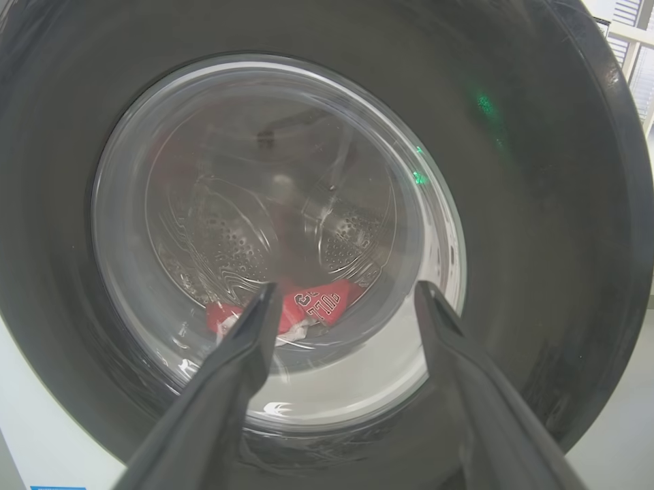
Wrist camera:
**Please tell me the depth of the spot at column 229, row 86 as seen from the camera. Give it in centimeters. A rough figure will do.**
Somewhere near 28 cm.

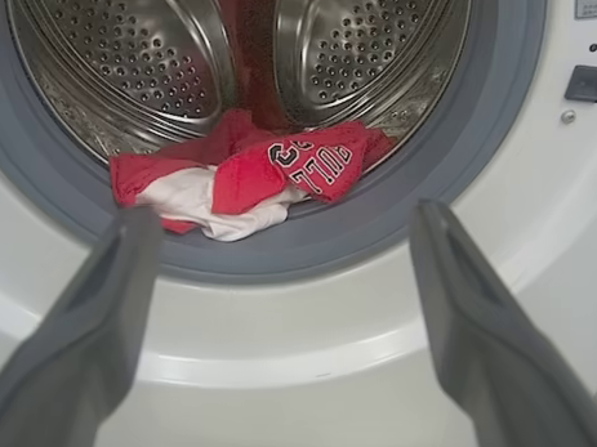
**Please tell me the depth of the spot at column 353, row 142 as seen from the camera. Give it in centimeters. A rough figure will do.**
Somewhere near 44 cm.

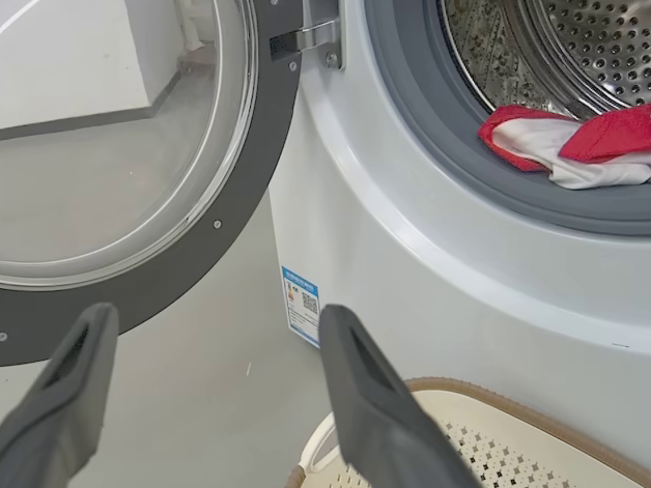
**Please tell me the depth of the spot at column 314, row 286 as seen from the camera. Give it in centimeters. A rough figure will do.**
Somewhere near 62 cm.

